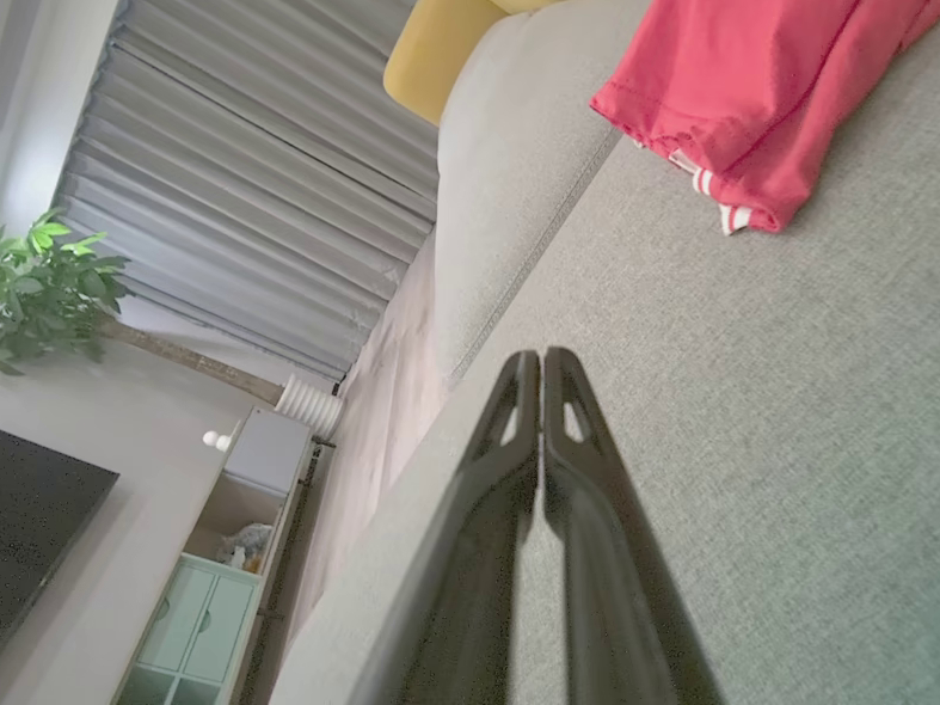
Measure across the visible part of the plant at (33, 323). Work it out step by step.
True size ≈ 78.7 cm
Endpoints: (12, 376), (71, 231)
Size in the image = sqrt((71 - 12)^2 + (376 - 231)^2) = 157 px
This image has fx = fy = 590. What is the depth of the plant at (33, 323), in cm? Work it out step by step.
Depth = focal length * true size / size in the image = 590 * 78.7 / 157 = 295.8 cm
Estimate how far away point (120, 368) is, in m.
3.188
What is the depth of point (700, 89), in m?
0.261
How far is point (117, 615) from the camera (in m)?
2.208
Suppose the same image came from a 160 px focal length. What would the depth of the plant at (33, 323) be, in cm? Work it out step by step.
Depth = focal length * true size / size in the image = 160 * 78.7 / 157 = 80.2 cm
